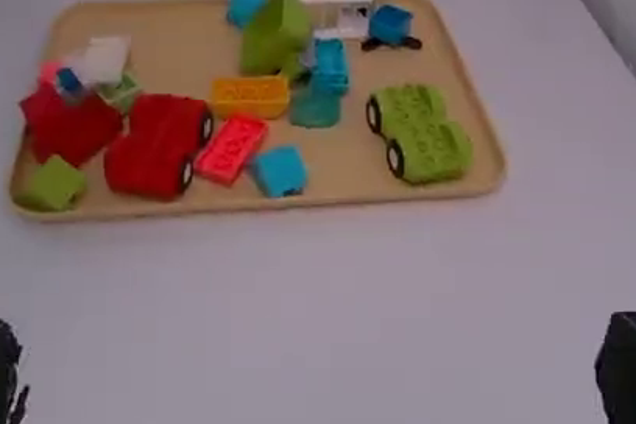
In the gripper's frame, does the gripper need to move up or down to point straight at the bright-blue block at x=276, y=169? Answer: down
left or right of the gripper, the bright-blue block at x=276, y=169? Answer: left
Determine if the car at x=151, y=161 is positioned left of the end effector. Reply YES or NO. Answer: YES
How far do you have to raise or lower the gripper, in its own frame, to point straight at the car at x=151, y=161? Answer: down: 5.7 in
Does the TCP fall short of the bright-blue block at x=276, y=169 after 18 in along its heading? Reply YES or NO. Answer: NO
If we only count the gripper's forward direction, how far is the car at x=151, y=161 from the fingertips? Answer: 12.5 in
